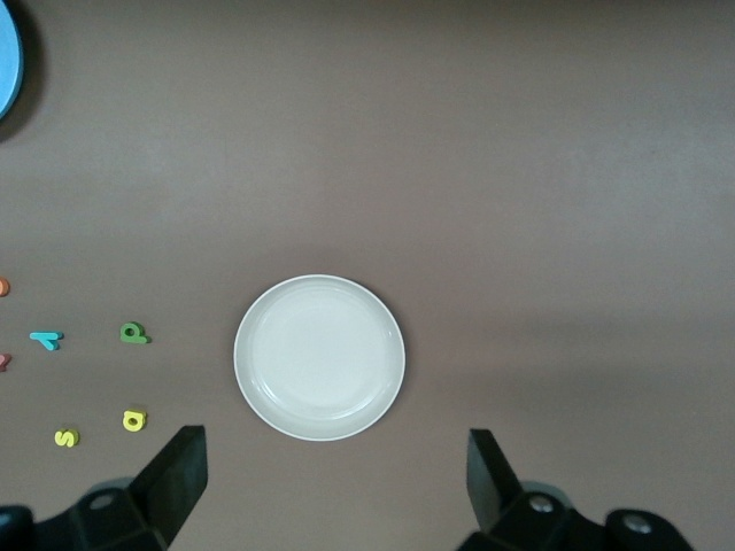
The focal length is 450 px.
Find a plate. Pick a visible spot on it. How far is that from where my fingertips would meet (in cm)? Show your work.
Where the fingertips would meet: at (341, 439), depth: about 16.4 cm
Plate: at (319, 352), depth: about 53.2 cm
Forward = object depth - fingertip depth = 53.2 - 16.4 = 36.8 cm
Right of the fingertips: about -5.0 cm
Down from the fingertips: about 3.1 cm
Straight-line distance = sqrt(forward^2 + right^2 + down^2) = sqrt(36.8^2 + (-5.0)^2 + 3.1^2) = 37.3 cm
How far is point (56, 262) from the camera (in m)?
0.536
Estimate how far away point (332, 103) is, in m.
0.505
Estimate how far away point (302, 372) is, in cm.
53.5
